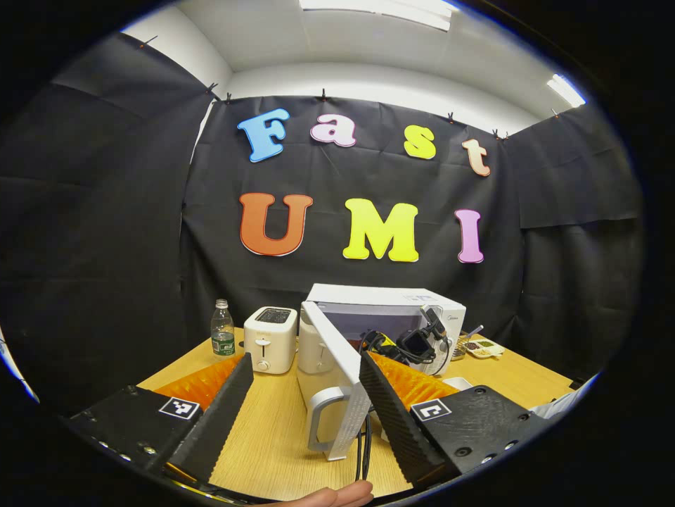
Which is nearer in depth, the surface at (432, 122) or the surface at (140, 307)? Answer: The surface at (140, 307) is closer to the camera.
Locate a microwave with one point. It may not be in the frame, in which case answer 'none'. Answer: (390, 309)
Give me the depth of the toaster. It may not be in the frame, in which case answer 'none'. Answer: The depth is 467 millimetres.
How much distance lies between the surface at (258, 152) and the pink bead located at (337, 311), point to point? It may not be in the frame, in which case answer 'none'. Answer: none
